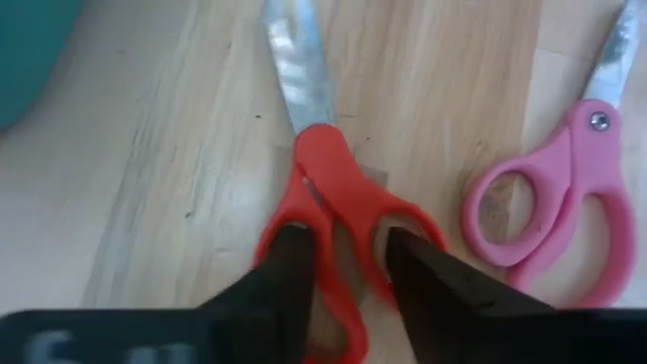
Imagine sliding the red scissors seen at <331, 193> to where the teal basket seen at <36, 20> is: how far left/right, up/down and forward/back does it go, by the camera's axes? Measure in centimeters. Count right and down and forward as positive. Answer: [-8.4, -4.9, +0.4]
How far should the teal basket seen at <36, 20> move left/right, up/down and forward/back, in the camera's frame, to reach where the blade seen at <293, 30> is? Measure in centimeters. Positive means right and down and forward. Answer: [+7.3, +0.3, +0.0]
